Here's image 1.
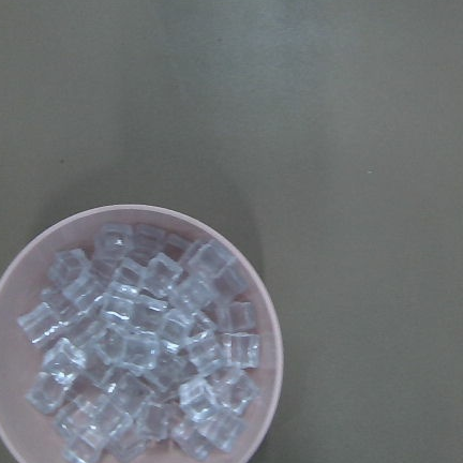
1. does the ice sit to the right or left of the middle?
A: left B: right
A
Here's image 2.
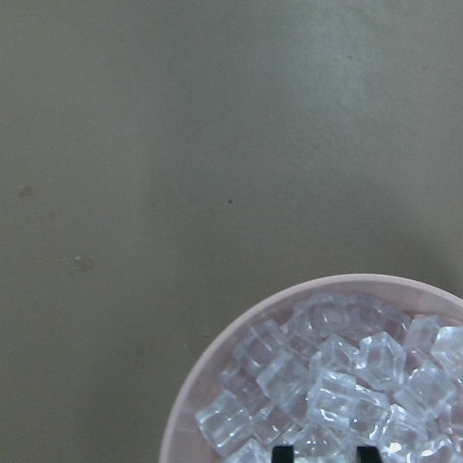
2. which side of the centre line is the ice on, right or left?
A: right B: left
A
